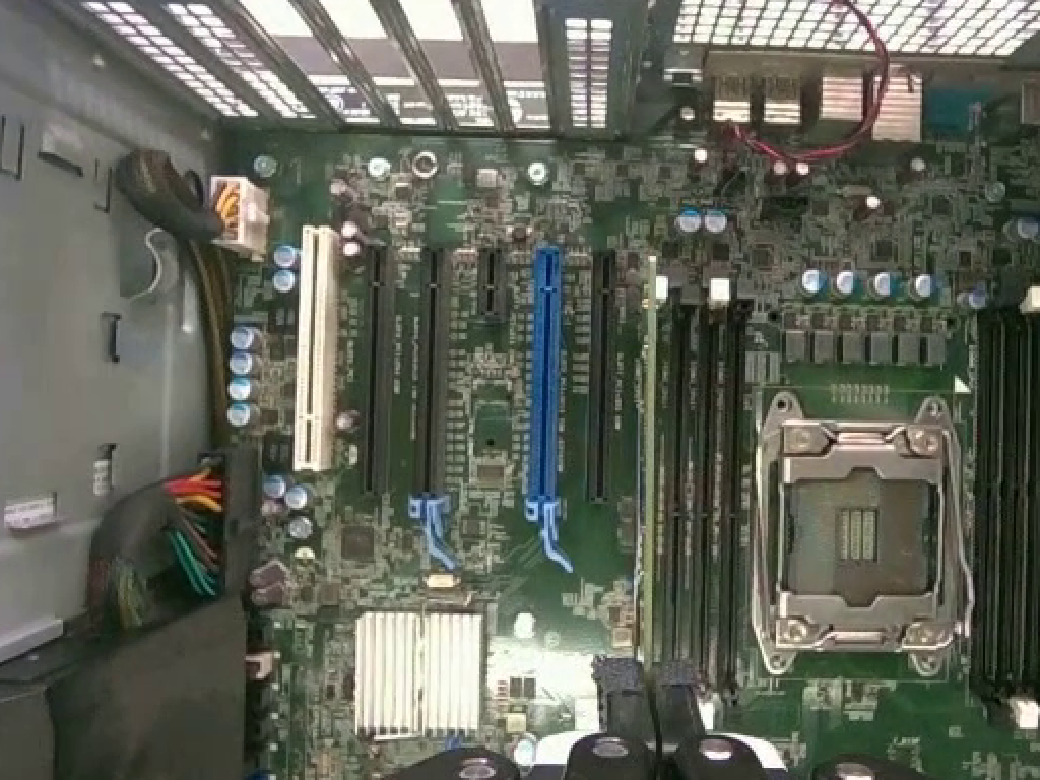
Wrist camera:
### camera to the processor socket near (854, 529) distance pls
29.6 centimetres

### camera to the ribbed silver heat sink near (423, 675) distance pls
28.4 centimetres

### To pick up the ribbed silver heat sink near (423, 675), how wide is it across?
4.5 centimetres

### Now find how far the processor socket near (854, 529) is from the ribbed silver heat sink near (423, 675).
16.5 centimetres

